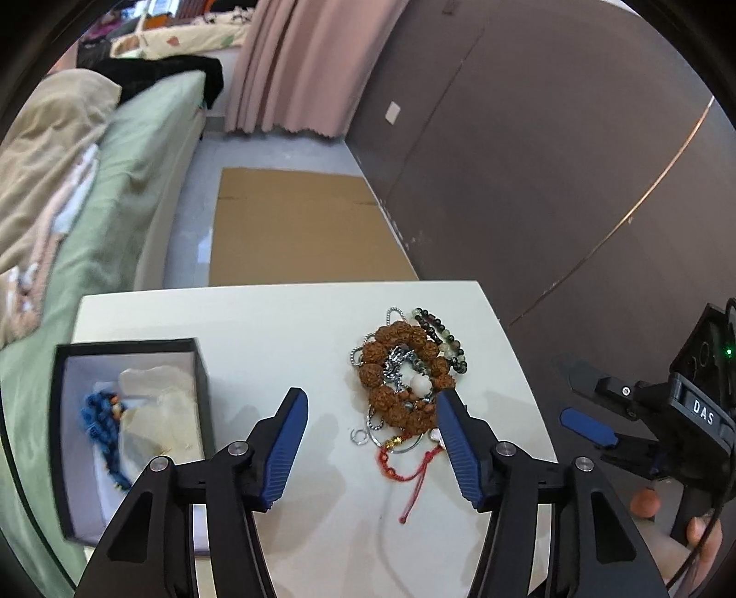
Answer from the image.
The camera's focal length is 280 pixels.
depth gap the spot at pixel (410, 549) vs the spot at pixel (203, 421) = 3 cm
point-to-point distance the spot at pixel (410, 549)–the spot at pixel (407, 443) = 9 cm
camera-to-spot at pixel (245, 383) distance = 19 cm
camera-to-spot at pixel (260, 143) distance = 117 cm
